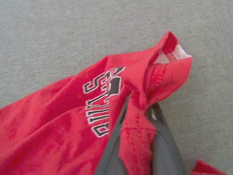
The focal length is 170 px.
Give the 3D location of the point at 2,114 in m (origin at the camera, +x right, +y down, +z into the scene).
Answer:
(-0.100, 0.024, 0.162)

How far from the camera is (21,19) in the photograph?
0.710 ft

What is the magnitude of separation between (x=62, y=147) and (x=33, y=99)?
5.3 centimetres

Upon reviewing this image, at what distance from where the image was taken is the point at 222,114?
0.14 m

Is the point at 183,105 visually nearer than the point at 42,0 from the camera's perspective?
Yes

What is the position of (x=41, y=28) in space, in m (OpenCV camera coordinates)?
(-0.088, -0.071, 0.205)

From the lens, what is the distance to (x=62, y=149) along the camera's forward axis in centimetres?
13.7

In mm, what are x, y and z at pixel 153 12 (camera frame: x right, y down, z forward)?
(43, -87, 182)

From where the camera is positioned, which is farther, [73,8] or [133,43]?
[73,8]

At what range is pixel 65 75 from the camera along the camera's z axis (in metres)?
0.18

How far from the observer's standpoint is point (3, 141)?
6.03 inches

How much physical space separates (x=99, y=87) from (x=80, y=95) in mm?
18

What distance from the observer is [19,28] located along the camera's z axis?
21.1 centimetres

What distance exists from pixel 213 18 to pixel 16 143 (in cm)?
22.2

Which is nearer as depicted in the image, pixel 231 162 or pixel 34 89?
pixel 231 162

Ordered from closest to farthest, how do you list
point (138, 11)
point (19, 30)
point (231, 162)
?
point (231, 162)
point (138, 11)
point (19, 30)

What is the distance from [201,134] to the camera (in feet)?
0.45

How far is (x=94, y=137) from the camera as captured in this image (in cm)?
13.7

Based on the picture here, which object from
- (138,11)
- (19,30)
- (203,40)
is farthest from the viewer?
(19,30)

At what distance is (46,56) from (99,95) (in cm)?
8.2

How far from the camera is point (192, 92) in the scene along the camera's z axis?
147 millimetres

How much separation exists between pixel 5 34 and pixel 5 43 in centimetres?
1.4

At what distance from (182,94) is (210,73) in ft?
0.12
